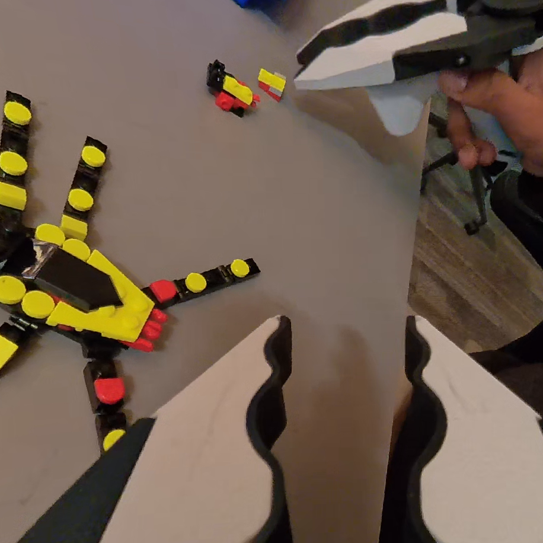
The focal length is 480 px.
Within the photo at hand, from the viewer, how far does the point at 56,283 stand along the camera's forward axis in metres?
0.159

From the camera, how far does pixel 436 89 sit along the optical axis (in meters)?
0.297

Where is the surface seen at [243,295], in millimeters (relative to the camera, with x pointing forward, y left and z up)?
(228, 10, -14)

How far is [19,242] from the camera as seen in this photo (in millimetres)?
160

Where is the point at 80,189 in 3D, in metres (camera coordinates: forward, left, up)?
(0.203, 0.067, 0.026)

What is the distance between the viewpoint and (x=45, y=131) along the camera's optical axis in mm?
220

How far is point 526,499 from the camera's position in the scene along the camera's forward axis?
0.212ft

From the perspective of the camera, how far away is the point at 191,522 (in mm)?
70

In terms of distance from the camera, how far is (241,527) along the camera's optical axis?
0.221 ft

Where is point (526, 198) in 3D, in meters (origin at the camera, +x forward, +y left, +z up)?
(0.351, -0.195, 0.053)

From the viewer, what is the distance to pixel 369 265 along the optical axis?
0.979ft

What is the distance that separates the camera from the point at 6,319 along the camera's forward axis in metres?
0.167
